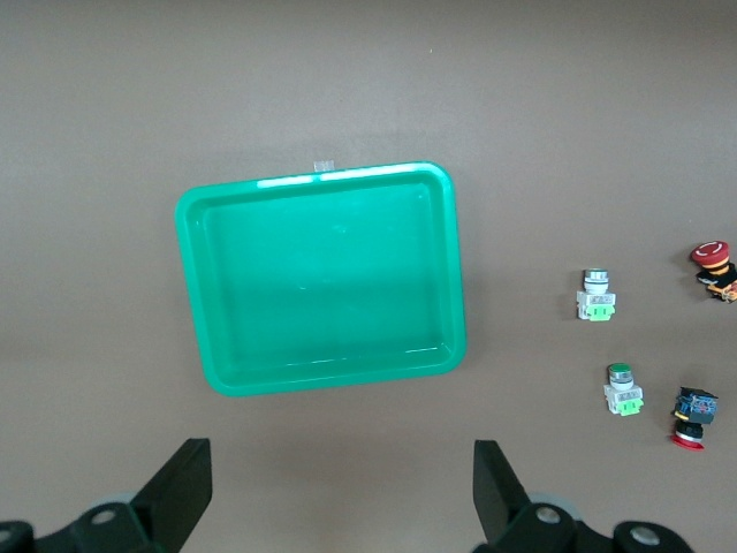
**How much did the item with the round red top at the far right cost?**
Can't tell from the photo.

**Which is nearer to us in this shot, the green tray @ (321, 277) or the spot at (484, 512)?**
I'd say the spot at (484, 512).

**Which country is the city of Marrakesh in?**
Morocco

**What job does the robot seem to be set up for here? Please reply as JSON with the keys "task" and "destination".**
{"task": "picking up small switch-like parts, probably to put them away", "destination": "green tray"}

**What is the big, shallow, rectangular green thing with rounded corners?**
It is an empty green plastic tray.

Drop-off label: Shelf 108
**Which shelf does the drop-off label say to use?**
The label says to use shelf 108.

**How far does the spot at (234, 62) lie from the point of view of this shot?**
It's about 52.3 centimeters away.

